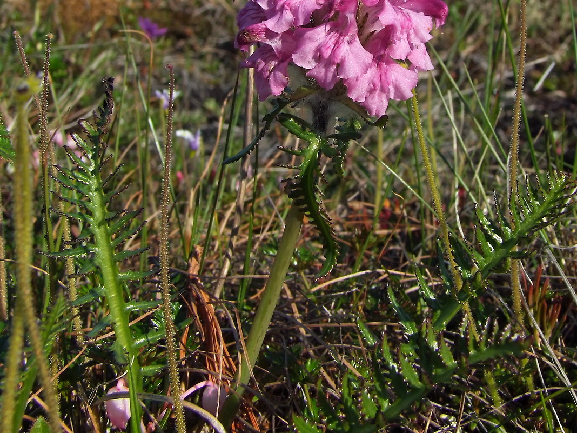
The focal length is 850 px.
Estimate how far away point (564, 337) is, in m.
0.27
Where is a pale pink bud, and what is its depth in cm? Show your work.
Position in the image: (119, 406)
Edge pixels: (118, 428), (119, 379)
Apparent size = √((119 - 118)² + (428 - 379)²) = 49 px
Real size ≈ 1.2 cm
Depth = focal length × real size / apparent size = 850 × 1.2 / 49 = 20.8 cm
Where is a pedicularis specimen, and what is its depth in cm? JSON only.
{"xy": [326, 60], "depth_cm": 19.5}
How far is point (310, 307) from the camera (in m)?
0.27
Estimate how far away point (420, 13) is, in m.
0.21
